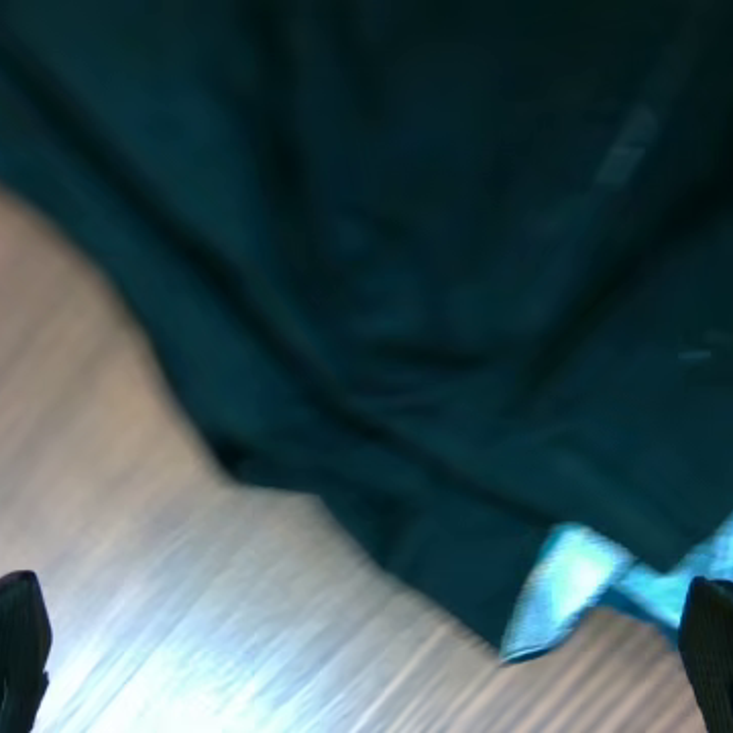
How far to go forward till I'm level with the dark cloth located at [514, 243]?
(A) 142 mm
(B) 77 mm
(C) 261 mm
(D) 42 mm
(A) 142 mm
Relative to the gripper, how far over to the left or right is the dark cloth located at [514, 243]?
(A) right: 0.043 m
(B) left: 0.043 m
(A) right: 0.043 m
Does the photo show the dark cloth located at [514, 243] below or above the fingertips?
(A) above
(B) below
(A) above
